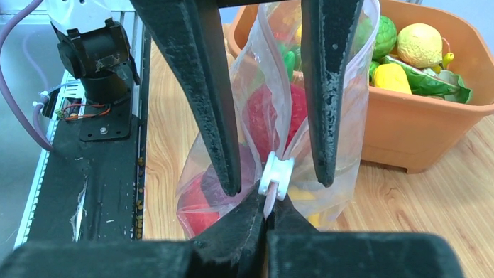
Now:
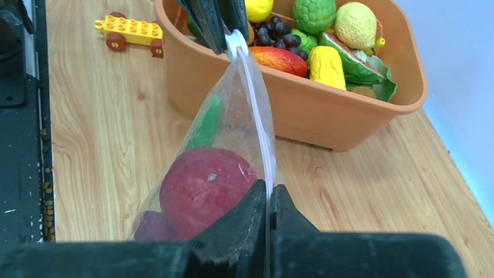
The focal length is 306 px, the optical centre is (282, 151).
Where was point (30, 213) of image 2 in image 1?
[125, 224]
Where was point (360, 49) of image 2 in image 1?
[427, 67]
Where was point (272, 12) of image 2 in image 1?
hidden
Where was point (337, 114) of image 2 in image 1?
[405, 122]
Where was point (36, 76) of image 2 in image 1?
[139, 116]
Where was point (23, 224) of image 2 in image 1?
[118, 232]
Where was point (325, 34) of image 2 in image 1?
[388, 56]
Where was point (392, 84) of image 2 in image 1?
[466, 90]
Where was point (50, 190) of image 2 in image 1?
[141, 207]
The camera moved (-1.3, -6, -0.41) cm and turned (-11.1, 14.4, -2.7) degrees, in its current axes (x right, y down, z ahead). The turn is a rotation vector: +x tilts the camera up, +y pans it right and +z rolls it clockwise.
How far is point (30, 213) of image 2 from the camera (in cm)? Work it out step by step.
In image 1: (125, 224)
Lens distortion: small
Corrected for the turn = (125, 224) rotated by (11.1, -14.4, 2.7) degrees = (15, 160)
Disparity in y = 160 - 213 = -53 px
Pixels from centre = 160 - 151 = 9 px
Depth = (focal length * move down - pixels from centre * move ahead) / disparity = (306 * (-6) - 9 * (-0.41)) / (-53) = (-1836 - (-3.69)) / (-53) = -1832.31 / (-53) = 34.6 cm
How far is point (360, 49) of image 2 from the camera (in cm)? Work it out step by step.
In image 1: (427, 67)
Lens distortion: small
Corrected for the turn = (427, 67) rotated by (11.1, -14.4, 2.7) degrees = (353, 14)
Disparity in y = 14 - 49 = -35 px
Pixels from centre = 14 - 151 = -137 px
Depth = (focal length * move down - pixels from centre * move ahead) / disparity = (306 * (-6) - (-137) * (-0.41)) / (-35) = (-1836 - 56.17) / (-35) = -1892.17 / (-35) = 54.1 cm
